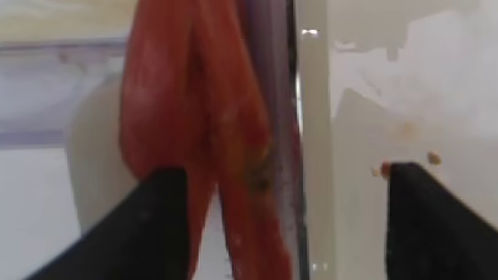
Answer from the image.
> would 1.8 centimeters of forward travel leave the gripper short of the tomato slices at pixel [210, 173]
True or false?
True.
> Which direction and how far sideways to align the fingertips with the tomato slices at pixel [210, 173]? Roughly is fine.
Approximately 2 centimeters left.
